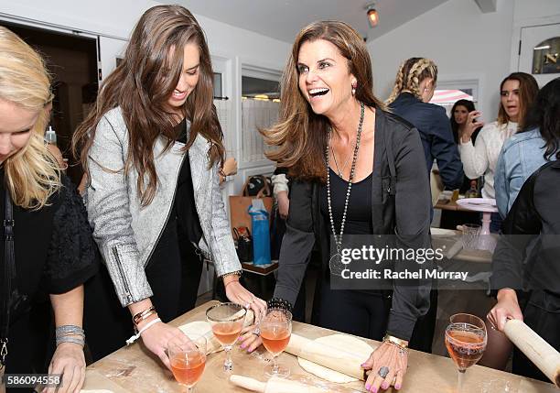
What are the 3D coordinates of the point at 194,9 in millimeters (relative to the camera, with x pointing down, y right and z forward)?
(-1421, -651, 3289)

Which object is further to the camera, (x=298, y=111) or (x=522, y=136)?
(x=522, y=136)

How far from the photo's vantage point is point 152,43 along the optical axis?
1283 mm

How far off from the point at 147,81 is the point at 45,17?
1.52m

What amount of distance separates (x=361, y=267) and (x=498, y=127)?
232cm

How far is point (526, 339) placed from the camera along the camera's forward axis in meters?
0.95

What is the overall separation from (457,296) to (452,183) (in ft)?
5.97

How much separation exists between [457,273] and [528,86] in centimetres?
147

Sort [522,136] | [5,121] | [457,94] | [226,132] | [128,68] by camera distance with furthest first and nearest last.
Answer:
[457,94]
[226,132]
[522,136]
[128,68]
[5,121]

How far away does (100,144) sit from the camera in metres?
1.29

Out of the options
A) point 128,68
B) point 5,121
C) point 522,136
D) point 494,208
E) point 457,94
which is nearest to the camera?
point 5,121

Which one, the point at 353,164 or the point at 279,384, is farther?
the point at 353,164

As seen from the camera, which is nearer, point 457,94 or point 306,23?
point 306,23

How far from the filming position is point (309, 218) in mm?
1537

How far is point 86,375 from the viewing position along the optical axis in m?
1.07

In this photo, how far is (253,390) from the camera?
3.22ft

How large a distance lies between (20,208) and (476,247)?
221 cm

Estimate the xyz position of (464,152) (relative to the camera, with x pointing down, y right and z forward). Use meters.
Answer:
(-0.34, 1.41, 3.31)

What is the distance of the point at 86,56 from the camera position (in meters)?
2.74

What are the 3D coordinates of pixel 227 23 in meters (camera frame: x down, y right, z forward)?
(-1.49, -0.45, 3.72)

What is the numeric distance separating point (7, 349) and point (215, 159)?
85 cm

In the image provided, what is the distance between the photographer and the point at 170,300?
155cm

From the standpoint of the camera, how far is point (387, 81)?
5906mm
